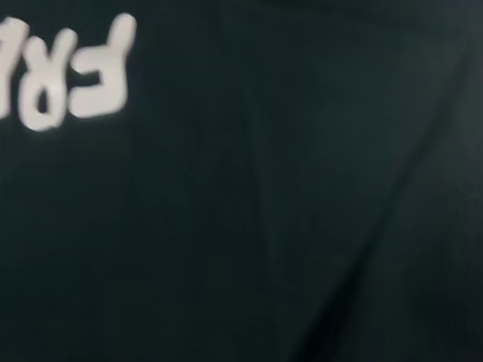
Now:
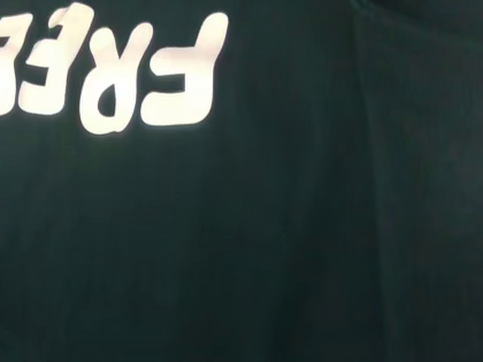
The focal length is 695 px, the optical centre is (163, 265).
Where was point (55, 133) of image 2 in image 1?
[2, 134]
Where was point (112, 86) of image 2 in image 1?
[44, 87]
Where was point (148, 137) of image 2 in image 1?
[77, 127]
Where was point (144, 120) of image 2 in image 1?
[73, 113]
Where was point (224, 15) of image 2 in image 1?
[129, 15]
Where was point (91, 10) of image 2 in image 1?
[22, 23]
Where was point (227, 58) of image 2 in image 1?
[134, 51]
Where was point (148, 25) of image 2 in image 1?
[69, 30]
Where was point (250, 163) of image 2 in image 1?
[157, 140]
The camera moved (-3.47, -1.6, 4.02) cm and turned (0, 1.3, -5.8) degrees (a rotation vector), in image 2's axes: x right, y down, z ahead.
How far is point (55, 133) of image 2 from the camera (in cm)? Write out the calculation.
Same point in image 1: (2, 134)
Lens distortion: small
With the camera's turn undone = (2, 134) rotated by (0, -1.3, 5.8) degrees = (-1, 117)
Parallax in x = -1 - 55 = -56 px
Pixels from centre = -1 - 163 = -164 px
Depth = (focal length * move right - pixels from centre * move ahead) / parallax = (695 * (-3.47) - (-164) * 4.02) / (-56) = (-2411.65 - (-659.28)) / (-56) = -1752.37 / (-56) = 31.3 cm
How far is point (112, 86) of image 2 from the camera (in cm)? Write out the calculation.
Same point in image 1: (44, 87)
Lens distortion: small
With the camera's turn undone = (44, 87) rotated by (0, -1.3, 5.8) degrees = (46, 74)
Parallax in x = 46 - 112 = -66 px
Pixels from centre = 46 - 163 = -117 px
Depth = (focal length * move right - pixels from centre * move ahead) / parallax = (695 * (-3.47) - (-117) * 4.02) / (-66) = (-2411.65 - (-470.34)) / (-66) = -1941.31 / (-66) = 29.4 cm
